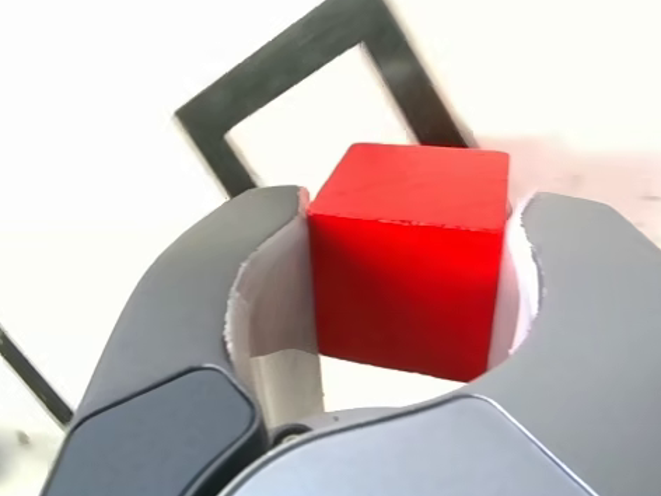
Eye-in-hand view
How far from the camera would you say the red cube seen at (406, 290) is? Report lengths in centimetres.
10.8 centimetres.

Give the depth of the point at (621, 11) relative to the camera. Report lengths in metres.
0.167 metres.

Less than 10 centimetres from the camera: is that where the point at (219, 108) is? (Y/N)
N.

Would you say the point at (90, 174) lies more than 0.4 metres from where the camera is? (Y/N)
N.

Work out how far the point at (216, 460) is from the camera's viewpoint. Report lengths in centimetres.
6.2 centimetres.

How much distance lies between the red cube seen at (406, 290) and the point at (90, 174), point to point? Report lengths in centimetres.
18.6 centimetres.

